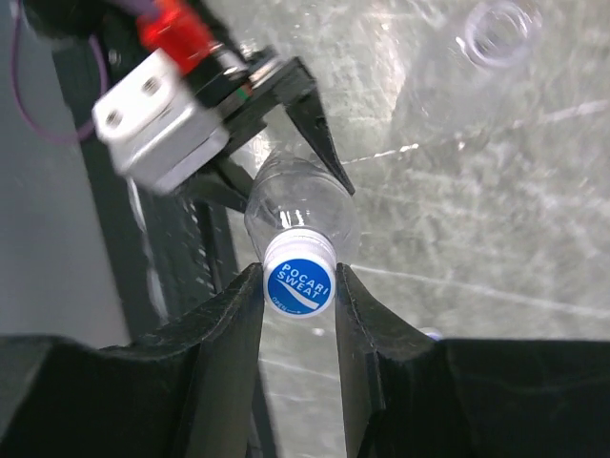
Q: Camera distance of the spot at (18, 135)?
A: 43.6cm
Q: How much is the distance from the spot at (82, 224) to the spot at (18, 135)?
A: 13.0cm
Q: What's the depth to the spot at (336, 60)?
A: 38.3cm
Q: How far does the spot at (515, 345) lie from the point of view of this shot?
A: 3.3cm
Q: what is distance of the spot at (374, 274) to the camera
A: 39.4cm
